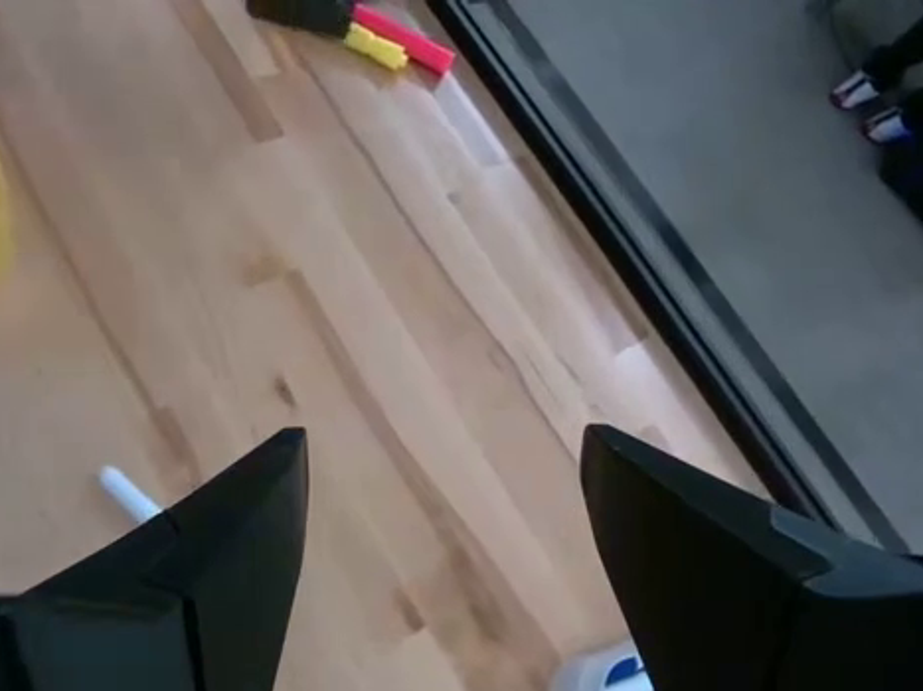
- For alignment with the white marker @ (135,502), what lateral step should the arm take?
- 14.3 centimetres to the left
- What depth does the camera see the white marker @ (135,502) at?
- ~32.2 centimetres
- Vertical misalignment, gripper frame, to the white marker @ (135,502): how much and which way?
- 12.8 centimetres down
